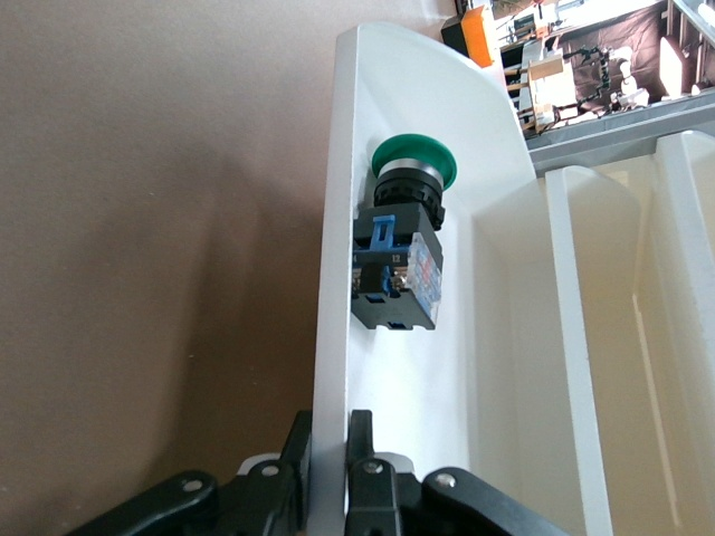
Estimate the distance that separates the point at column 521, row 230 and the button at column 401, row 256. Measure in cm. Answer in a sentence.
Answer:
I get 20.2 cm.
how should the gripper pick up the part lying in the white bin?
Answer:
gently, by the sides of its body
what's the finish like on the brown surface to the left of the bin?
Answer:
smooth and plain, with a few tiny specks
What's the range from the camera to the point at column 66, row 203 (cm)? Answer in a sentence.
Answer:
That's 15.8 cm.
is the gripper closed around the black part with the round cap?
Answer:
no, the gripper is straddling the wall of the white bin instead.
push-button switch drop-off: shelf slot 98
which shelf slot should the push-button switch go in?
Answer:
slot 98
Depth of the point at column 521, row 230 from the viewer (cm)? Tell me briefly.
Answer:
32.8 cm from the camera.
